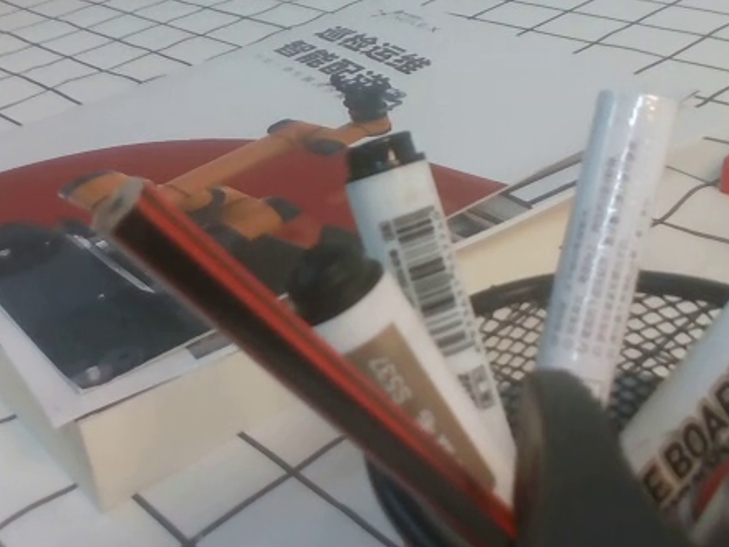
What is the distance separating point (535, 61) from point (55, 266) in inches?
9.42

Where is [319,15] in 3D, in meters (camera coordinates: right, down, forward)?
(-0.031, -0.177, 0.678)

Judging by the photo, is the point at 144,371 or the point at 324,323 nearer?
the point at 324,323

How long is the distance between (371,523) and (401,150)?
0.476 feet

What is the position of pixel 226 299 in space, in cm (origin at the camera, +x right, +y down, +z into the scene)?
(-1.5, 0.3, 10.9)

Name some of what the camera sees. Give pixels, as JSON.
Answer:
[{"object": "mesh", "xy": [518, 318]}]

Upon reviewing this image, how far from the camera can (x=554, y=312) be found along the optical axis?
194 mm

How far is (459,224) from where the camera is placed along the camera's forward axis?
0.350 m

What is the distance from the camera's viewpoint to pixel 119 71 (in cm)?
62.0

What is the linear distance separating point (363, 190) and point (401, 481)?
6.0 centimetres

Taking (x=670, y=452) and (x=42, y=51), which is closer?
(x=670, y=452)

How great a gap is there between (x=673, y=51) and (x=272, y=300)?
1.646 feet

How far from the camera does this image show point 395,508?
6.16 inches

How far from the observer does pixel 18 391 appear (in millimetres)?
322

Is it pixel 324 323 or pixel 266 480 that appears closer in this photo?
pixel 324 323

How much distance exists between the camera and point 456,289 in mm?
176

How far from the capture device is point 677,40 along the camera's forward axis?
577 mm

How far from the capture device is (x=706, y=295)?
7.85 inches
